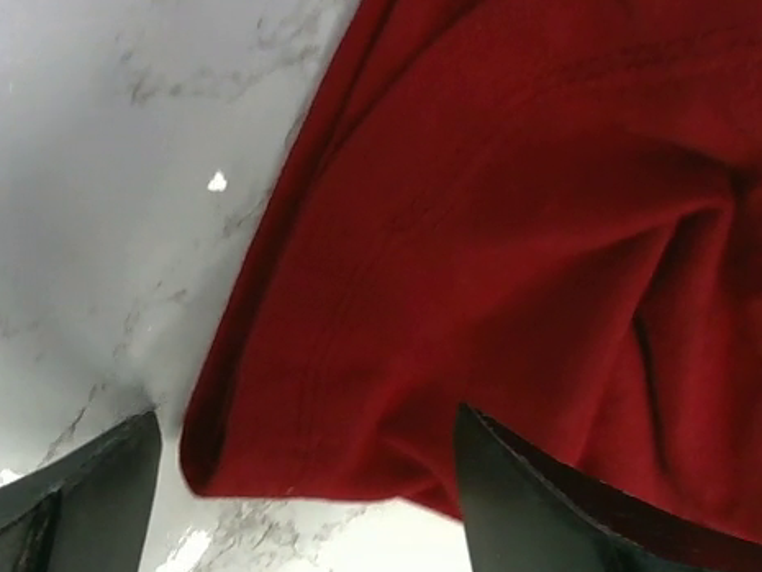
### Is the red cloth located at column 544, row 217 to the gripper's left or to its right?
right

